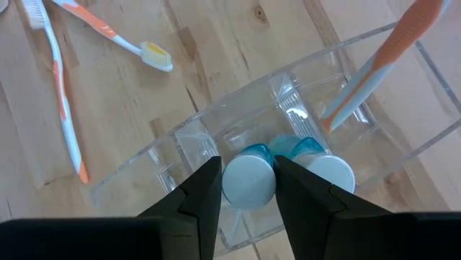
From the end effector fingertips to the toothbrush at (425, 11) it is 9.8 cm.
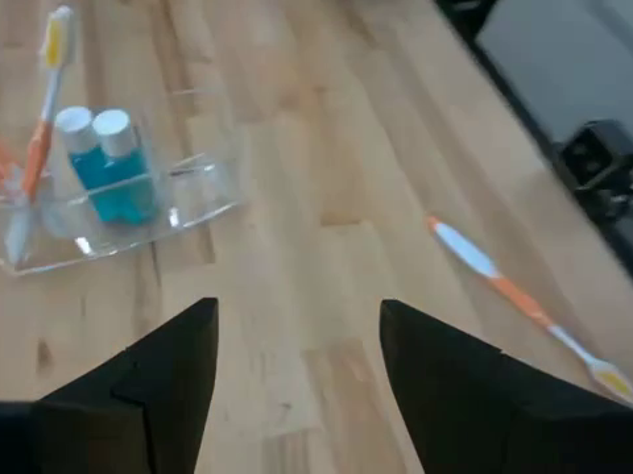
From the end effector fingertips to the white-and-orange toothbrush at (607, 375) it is 31.0 cm.
